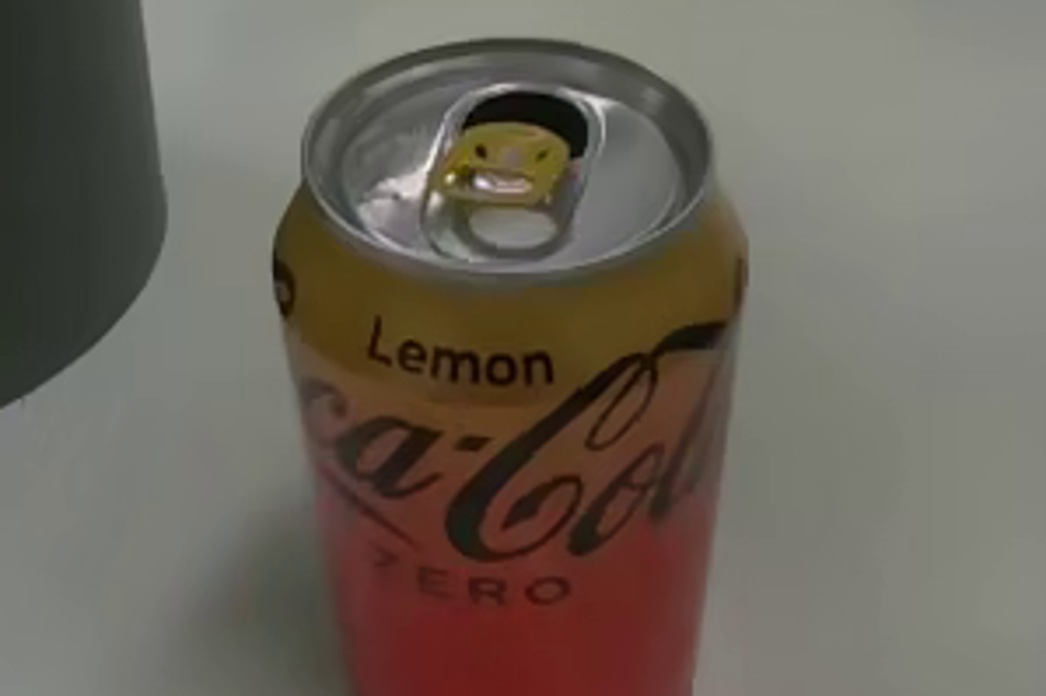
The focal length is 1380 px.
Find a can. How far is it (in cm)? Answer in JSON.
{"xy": [512, 428], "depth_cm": 17.6}
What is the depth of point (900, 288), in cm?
36.1
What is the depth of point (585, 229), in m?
0.18
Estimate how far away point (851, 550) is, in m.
0.30
